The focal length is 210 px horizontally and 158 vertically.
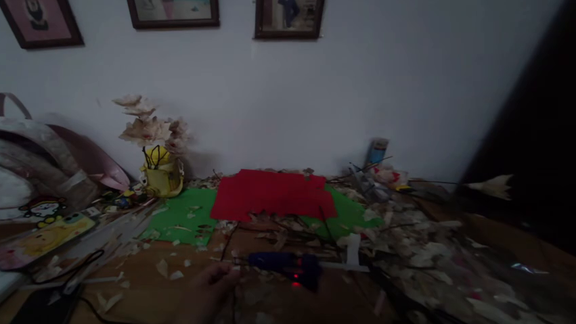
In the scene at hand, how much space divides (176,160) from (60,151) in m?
0.275

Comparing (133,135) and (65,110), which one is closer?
(133,135)

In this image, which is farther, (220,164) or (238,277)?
(220,164)

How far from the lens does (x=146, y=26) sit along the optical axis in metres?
0.385

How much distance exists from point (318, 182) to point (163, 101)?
21.15 inches

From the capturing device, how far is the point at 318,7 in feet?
1.526

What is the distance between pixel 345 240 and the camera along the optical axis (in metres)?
0.478

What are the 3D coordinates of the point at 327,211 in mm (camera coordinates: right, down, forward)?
(84, 155, 568)

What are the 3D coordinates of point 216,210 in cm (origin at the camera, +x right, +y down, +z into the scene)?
(-17.6, 15.8, 51.0)

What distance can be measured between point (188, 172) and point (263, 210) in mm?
297

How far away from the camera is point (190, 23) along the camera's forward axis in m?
0.408

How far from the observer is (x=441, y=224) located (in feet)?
1.902

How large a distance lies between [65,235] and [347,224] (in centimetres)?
60.2

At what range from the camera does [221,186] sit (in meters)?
0.563

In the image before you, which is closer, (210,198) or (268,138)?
(210,198)

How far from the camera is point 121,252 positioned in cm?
37.1

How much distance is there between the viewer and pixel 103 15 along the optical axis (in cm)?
34.8

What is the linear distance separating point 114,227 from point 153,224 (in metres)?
0.086

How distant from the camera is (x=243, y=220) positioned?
50.7 cm

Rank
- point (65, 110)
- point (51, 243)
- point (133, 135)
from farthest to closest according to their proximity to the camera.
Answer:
point (65, 110) → point (51, 243) → point (133, 135)

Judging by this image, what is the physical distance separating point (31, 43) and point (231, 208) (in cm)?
72.7

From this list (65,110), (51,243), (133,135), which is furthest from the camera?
(65,110)

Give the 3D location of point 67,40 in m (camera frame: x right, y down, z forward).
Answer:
(-0.523, -0.386, 0.355)
